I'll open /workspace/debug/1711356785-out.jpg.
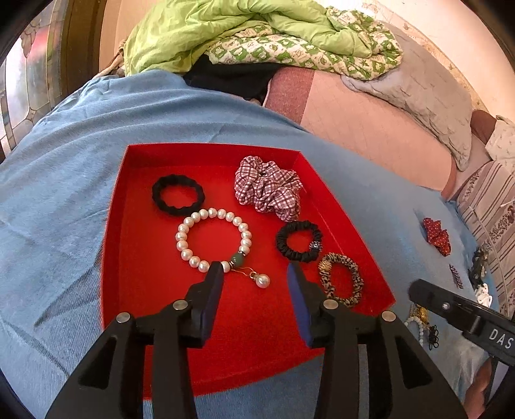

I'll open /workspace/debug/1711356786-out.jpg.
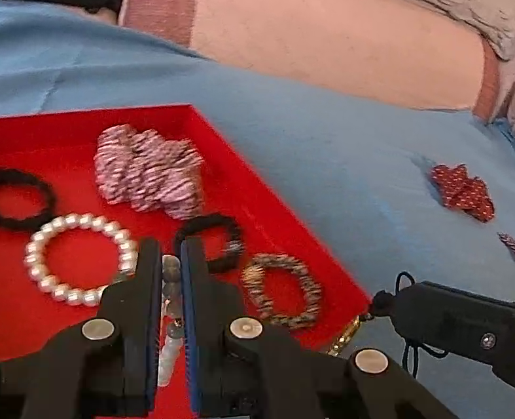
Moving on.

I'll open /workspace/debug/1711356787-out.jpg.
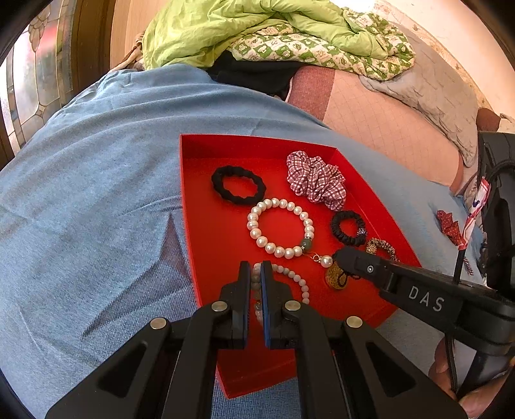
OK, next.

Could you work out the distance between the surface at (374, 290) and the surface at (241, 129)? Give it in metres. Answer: 0.302 m
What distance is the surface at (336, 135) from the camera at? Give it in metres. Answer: 0.438 m
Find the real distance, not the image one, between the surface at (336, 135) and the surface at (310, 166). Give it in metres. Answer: 0.276 m
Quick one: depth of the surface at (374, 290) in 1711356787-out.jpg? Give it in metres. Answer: 0.171 m
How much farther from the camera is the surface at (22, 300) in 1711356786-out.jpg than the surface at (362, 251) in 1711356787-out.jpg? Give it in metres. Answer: 0.060 m
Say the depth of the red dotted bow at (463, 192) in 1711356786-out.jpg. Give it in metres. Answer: 0.451 m
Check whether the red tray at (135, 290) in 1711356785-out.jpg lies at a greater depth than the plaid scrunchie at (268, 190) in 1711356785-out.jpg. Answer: no
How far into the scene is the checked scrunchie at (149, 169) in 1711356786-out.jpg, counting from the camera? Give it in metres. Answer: 0.271 m
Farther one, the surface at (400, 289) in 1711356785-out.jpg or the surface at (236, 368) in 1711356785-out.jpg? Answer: the surface at (400, 289) in 1711356785-out.jpg
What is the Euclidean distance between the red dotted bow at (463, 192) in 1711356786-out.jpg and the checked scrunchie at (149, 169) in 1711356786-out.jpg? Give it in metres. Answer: 0.377 m
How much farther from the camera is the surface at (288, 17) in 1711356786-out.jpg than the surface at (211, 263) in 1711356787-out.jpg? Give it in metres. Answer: 0.422 m
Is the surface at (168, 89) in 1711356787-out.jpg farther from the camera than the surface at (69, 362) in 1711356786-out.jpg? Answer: yes
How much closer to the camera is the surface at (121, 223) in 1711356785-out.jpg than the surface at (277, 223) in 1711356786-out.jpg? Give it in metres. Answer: 0.150 m
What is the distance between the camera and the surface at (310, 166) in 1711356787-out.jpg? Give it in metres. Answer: 0.239 m
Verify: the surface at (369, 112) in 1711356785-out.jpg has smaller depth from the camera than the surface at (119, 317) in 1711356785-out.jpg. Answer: no
